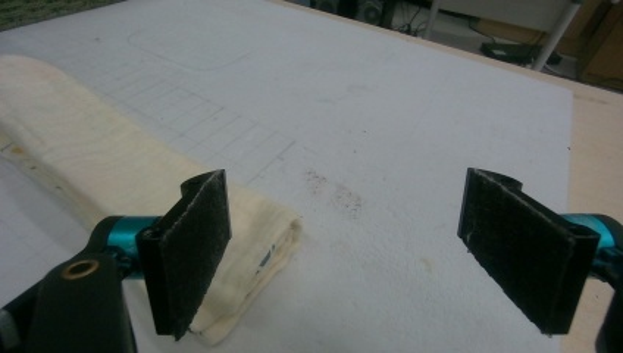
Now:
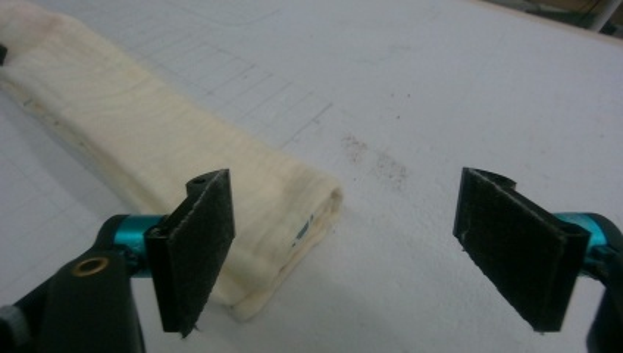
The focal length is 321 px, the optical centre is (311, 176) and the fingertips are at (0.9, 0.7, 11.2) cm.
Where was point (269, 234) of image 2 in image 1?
[236, 264]
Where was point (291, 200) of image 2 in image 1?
[256, 233]
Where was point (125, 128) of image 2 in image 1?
[104, 172]
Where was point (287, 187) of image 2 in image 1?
[253, 221]
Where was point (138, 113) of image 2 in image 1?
[116, 157]
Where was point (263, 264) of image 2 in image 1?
[230, 291]
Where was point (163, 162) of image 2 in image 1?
[140, 203]
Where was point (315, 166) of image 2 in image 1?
[278, 200]
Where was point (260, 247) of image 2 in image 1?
[228, 276]
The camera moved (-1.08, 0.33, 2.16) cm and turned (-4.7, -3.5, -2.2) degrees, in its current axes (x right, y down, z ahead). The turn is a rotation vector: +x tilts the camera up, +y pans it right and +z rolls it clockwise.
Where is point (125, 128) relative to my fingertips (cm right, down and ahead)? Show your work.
Match in image 1: (104, 172)
Lens distortion: small
With the camera's turn undone = (104, 172) rotated by (4.7, 3.5, 2.2) degrees = (131, 139)
Parallax in y = 139 − 128 = 11 px
Pixels from centre = 139 − 176 = -37 px
Depth = (focal length × move down − pixels from centre × move ahead) ÷ parallax = (321 × 0.33 − (-37) × 2.16) ÷ 11 = (105.93 − (-79.92)) ÷ 11 = 185.85 ÷ 11 = 16.9 cm
Right of the camera = (x − centre x) × depth ÷ focal length = (125 − 311) × 16.9 ÷ 321 = -9.8 cm
Down from the camera = (y − centre y) × depth ÷ focal length = (128 − 176) × 16.9 ÷ 321 = -2.5 cm
From the fingertips = (right, down, depth) − fingertips = (-9.8, -2.5, 16.9) − (0.9, 0.7, 11.2) = (-10.7, -3.2, 5.7) cm
Between the fingers? no
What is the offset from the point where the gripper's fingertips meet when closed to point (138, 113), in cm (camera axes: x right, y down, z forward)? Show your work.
Match in image 1: (116, 157)
Lens distortion: small
With the camera's turn undone = (116, 157) rotated by (4.7, 3.5, 2.2) degrees = (142, 125)
Parallax in y = 125 − 113 = 12 px
Pixels from centre = 125 − 176 = -51 px
Depth = (focal length × move down − pixels from centre × move ahead) ÷ parallax = (321 × 0.33 − (-51) × 2.16) ÷ 12 = (105.93 − (-110.16)) ÷ 12 = 216.09 ÷ 12 = 18.0 cm
Right of the camera = (x − centre x) × depth ÷ focal length = (138 − 311) × 18.0 ÷ 321 = -9.7 cm
Down from the camera = (y − centre y) × depth ÷ focal length = (113 − 176) × 18.0 ÷ 321 = -3.5 cm
From the fingertips = (right, down, depth) − fingertips = (-9.7, -3.5, 18.0) − (0.9, 0.7, 11.2) = (-10.6, -4.2, 6.8) cm
Between the fingers? no
